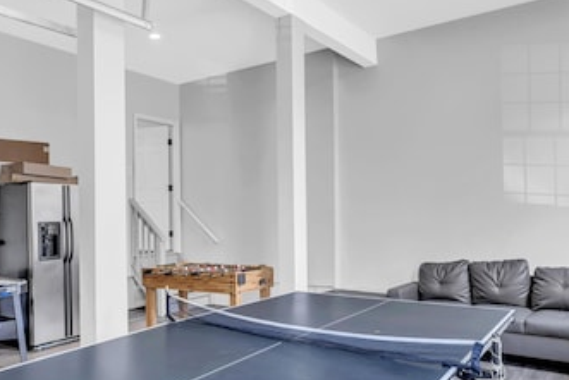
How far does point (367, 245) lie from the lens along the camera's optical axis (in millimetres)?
5939

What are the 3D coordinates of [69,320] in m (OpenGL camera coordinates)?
(-2.18, -1.32, -4.84)

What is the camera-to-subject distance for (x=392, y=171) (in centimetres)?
581

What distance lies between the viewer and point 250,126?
683 centimetres

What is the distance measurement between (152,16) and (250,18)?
0.96m

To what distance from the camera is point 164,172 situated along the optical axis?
7159mm

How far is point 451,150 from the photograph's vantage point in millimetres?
5466

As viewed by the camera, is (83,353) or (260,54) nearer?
(83,353)

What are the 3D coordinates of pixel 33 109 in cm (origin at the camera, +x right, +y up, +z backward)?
(-275, 88, -532)

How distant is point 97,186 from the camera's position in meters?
2.74

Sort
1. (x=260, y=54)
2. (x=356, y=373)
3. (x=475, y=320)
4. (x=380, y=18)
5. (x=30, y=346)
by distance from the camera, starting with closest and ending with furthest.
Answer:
(x=356, y=373), (x=475, y=320), (x=30, y=346), (x=380, y=18), (x=260, y=54)

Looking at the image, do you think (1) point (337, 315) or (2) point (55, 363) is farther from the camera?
(1) point (337, 315)

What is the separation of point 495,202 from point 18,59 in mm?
5145

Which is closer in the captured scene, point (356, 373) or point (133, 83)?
point (356, 373)

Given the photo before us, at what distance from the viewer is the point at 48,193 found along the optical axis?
474cm

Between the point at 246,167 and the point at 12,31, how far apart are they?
10.4 ft

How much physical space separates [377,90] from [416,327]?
3.99m

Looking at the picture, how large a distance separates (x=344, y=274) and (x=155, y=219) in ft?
9.04

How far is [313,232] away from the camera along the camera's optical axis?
6.24 metres

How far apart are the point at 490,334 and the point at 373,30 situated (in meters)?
4.14

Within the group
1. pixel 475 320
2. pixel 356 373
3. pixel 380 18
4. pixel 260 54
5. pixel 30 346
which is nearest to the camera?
pixel 356 373

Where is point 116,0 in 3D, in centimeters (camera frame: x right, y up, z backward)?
(-101, 111, -296)

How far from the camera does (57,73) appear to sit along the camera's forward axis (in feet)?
18.4
